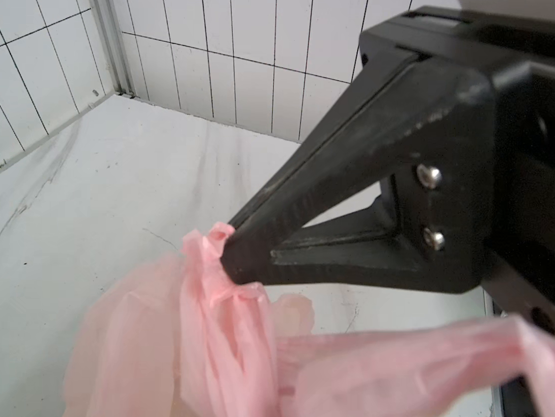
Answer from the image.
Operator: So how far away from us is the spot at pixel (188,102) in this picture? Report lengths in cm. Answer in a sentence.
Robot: From the viewpoint of this photo, the spot at pixel (188,102) is 71.8cm away.
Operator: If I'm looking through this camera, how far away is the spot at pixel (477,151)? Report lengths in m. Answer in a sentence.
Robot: The distance from the camera to the spot at pixel (477,151) is 0.084m.
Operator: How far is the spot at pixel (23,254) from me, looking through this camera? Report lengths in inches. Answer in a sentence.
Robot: The spot at pixel (23,254) lies at roughly 15.7in from the camera.
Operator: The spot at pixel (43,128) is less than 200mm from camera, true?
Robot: No.
